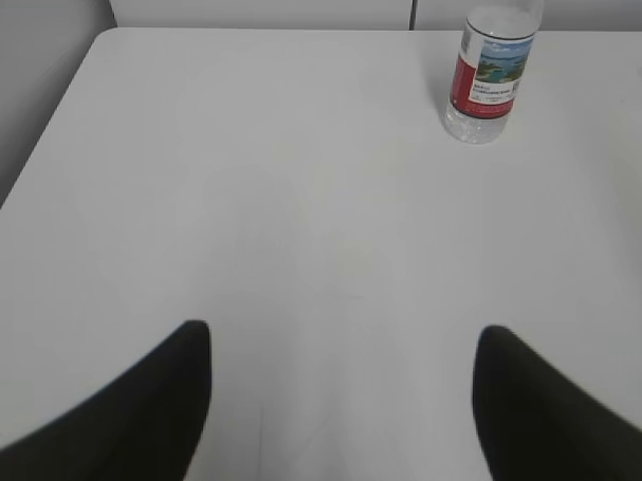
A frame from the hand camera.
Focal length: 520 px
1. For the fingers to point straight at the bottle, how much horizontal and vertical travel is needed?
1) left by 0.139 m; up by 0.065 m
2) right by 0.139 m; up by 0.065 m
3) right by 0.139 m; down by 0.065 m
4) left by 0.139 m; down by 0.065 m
2
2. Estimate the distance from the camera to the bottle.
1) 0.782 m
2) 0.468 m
2
